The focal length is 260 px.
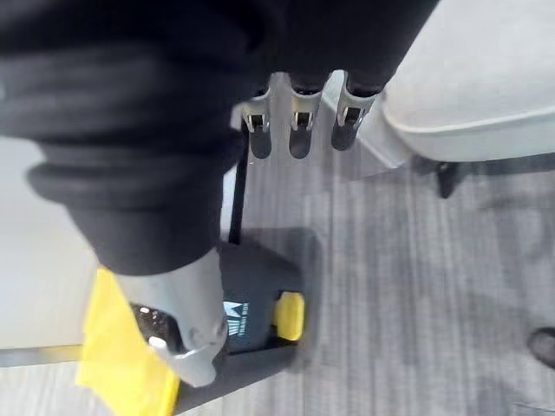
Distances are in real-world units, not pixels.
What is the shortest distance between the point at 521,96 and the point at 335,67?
303 millimetres

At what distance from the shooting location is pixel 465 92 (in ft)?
0.921

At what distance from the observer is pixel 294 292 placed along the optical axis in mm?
720

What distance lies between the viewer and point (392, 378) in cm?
56.4

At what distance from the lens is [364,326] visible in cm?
63.2

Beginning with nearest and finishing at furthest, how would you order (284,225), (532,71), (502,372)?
1. (532,71)
2. (502,372)
3. (284,225)

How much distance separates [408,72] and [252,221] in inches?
29.68

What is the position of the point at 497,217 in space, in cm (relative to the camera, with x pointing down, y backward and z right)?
(0.1, -53.3, 46.5)

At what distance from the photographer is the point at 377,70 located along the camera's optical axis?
77 mm

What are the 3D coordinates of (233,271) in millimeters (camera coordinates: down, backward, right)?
(113, -541, -76)

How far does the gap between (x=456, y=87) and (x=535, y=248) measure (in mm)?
403

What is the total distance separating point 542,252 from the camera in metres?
0.473

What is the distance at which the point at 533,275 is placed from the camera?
0.472 meters

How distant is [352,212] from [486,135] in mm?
464

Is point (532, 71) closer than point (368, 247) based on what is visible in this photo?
Yes

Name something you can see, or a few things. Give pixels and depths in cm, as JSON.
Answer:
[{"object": "can", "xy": [251, 312], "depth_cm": 56.4}]

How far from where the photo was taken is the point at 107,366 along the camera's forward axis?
1.681 ft

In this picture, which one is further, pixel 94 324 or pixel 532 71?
pixel 94 324
